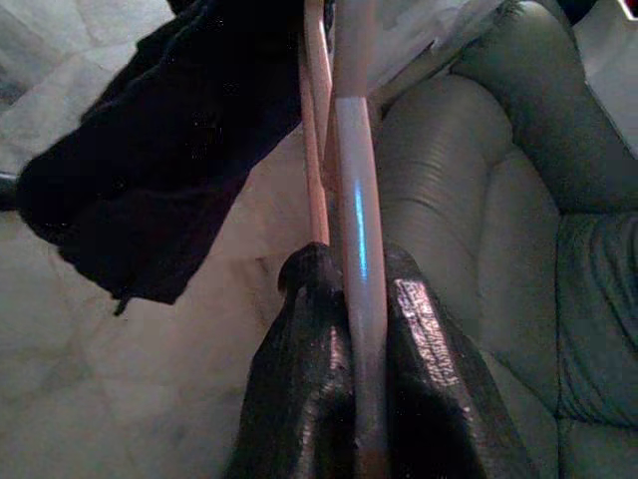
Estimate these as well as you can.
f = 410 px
1. For this image, determine the depth of the point at <41, 87>. [m]
The point at <41, 87> sits about 0.73 m away.
2. From the camera, how far is the point at <418, 249>? [m]
It's about 0.56 m away.
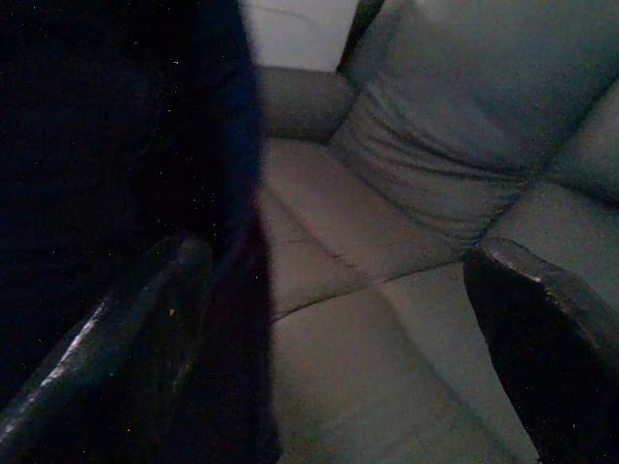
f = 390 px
3. For this image, determine the depth of the point at <542, 362>. [m]
The point at <542, 362> sits about 0.07 m away.
4. From the camera, how far is the point at <376, 414>? [m]
It's about 0.44 m away.
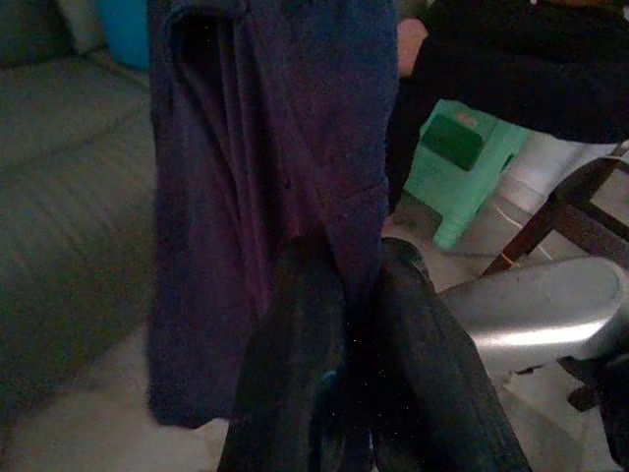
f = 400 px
5. For this image, determine the depth of the point at <70, 212>. [m]
The point at <70, 212> sits about 0.49 m away.
6. From the camera, how far is the point at <222, 159>? [m]
It's about 0.13 m away.
